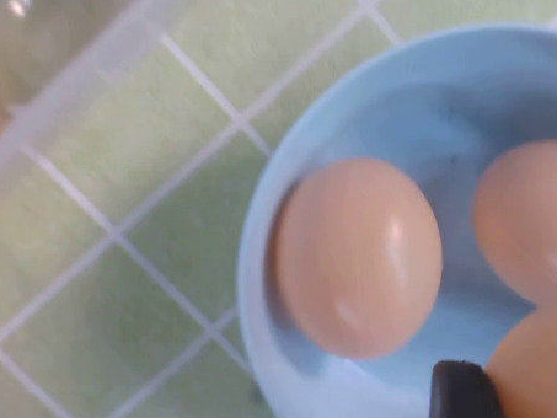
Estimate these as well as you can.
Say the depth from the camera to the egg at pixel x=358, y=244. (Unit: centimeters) Looking through the camera, the egg at pixel x=358, y=244 is about 17.5 cm away.
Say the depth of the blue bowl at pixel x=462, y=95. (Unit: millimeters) The z-distance from the camera to the blue bowl at pixel x=462, y=95 is 201 mm.
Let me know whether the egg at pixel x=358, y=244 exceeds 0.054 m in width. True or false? false
